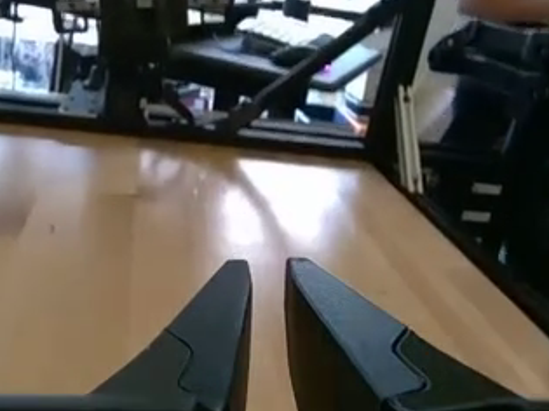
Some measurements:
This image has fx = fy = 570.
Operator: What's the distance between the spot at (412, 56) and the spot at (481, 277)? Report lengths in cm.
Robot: about 34.0 centimeters
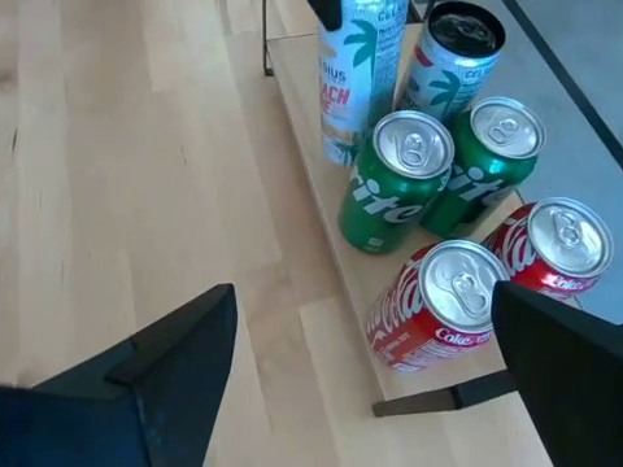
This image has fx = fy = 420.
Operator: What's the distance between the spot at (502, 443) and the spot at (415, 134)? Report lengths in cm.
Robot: about 27.5 centimeters
